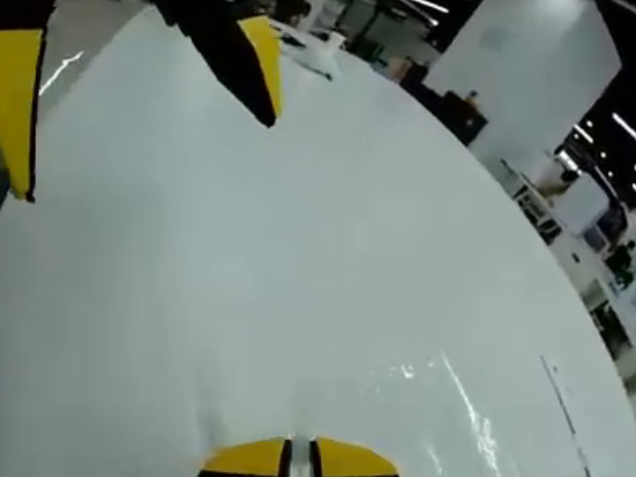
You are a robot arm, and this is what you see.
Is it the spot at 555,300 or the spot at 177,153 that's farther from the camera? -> the spot at 555,300
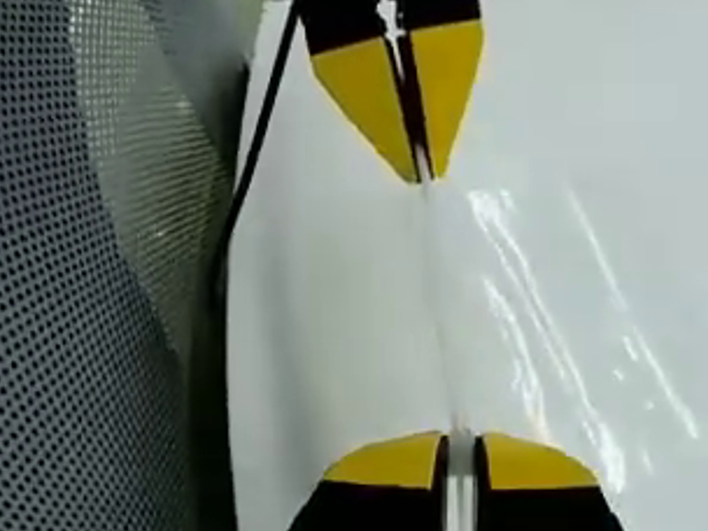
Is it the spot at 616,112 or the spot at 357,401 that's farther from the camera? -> the spot at 616,112
